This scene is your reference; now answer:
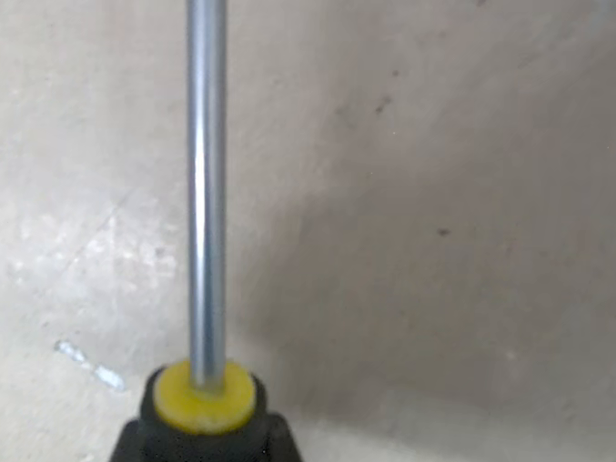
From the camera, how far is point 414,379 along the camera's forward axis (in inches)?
4.96

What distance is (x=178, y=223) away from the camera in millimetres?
117

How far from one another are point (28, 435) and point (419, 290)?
8.7cm

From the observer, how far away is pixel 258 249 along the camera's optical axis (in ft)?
0.389

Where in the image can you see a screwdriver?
(206, 95)

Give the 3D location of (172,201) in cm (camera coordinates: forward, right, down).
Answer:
(11.6, -2.6, -0.5)

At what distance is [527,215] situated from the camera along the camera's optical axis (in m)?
0.115

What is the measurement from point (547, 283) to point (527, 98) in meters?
0.031

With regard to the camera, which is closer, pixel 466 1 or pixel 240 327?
pixel 466 1

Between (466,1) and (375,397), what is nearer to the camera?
(466,1)

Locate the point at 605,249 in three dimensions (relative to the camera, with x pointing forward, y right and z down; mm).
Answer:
(117, 49, 2)

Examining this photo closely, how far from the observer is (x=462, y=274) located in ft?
0.390

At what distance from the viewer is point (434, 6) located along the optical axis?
10.3 cm

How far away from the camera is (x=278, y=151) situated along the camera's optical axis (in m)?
0.112

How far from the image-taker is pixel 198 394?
0.278 feet
